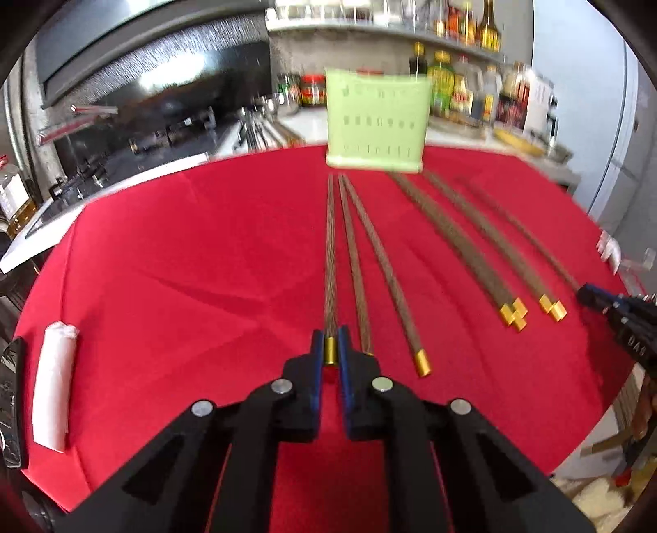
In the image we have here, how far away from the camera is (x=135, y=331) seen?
0.159 metres

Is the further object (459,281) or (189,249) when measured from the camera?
(189,249)

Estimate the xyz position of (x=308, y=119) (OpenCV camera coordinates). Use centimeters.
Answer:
(-5.0, -39.7, 54.9)

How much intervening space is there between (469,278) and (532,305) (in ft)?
0.228

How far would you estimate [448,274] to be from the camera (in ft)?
0.642

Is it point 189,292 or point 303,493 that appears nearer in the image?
point 303,493

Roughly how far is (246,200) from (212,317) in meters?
0.157

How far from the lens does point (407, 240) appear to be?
224 millimetres

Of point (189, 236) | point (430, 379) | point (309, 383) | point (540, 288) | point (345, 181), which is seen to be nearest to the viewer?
point (309, 383)

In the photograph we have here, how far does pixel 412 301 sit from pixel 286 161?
11.06 inches

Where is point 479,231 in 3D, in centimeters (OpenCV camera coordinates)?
(16.3, -4.8, 23.4)

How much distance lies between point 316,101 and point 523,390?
799mm

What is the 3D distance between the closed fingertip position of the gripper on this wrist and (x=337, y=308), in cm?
4.7

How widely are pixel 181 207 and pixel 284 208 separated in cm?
14.0

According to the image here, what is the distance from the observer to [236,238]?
229 mm

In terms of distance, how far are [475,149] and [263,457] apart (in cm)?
60.0

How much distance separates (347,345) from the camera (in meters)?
0.102

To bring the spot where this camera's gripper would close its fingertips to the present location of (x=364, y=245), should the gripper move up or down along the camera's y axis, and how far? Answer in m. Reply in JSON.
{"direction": "up", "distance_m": 0.061}

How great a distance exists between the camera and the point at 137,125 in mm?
357

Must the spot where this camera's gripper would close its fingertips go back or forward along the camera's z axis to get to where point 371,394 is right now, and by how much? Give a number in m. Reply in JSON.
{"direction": "back", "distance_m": 0.056}

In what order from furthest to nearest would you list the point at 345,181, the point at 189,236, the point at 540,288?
the point at 345,181 > the point at 189,236 > the point at 540,288

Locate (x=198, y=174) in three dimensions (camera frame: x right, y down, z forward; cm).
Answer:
(-20.4, -16.2, 33.9)

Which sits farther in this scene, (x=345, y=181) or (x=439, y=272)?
(x=345, y=181)

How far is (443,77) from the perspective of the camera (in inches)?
23.03

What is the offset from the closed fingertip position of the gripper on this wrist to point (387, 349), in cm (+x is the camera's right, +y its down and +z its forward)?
(3.9, 1.2, 2.4)

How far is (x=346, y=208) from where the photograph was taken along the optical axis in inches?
10.05

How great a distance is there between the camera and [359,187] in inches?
11.31
